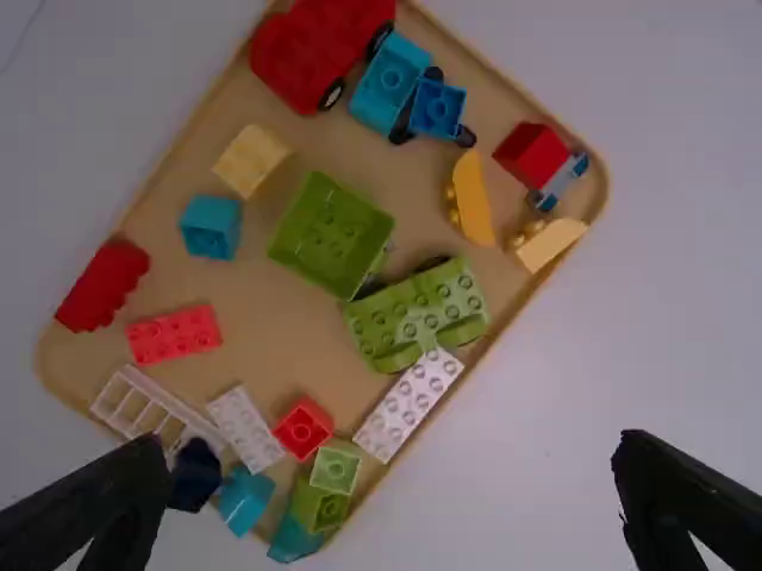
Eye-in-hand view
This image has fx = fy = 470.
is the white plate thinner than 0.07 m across Yes
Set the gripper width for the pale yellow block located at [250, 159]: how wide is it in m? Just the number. 0.05
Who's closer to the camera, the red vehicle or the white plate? red vehicle
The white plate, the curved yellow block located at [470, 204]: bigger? white plate
